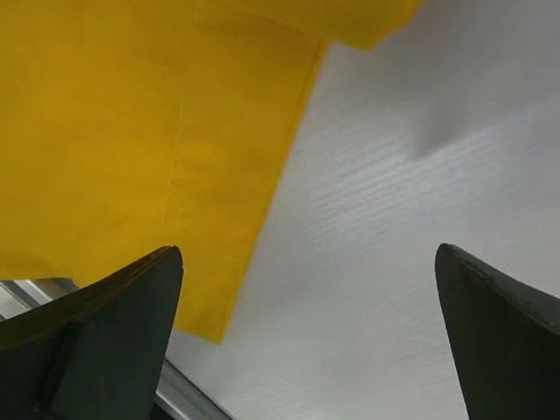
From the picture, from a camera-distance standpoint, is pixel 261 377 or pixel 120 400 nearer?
pixel 120 400

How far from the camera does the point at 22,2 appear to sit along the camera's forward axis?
163 mm

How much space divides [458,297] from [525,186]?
0.07 meters

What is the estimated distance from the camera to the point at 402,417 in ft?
0.85

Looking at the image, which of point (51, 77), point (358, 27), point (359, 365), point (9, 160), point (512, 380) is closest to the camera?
point (512, 380)

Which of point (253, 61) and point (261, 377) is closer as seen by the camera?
point (253, 61)

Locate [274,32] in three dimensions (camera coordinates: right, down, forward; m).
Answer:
(-0.002, -0.060, 0.152)

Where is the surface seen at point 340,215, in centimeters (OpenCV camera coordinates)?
(2.5, 0.2, 18.9)

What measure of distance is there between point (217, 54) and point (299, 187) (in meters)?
0.06

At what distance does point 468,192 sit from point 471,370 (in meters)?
0.08

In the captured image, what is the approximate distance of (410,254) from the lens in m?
0.19

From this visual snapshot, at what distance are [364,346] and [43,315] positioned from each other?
173 mm

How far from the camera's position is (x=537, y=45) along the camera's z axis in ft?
0.46

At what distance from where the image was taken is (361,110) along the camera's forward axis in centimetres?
16.2

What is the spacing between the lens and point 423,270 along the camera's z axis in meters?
0.20

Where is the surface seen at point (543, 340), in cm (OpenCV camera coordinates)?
(4.7, 2.3, 7.8)

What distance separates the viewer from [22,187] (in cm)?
21.0

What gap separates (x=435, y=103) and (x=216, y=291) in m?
0.14

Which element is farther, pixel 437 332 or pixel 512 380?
pixel 437 332

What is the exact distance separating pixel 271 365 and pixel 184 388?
0.06m

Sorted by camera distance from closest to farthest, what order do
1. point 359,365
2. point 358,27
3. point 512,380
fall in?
1. point 512,380
2. point 358,27
3. point 359,365

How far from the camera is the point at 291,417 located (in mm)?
277

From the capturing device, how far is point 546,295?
9.5 centimetres
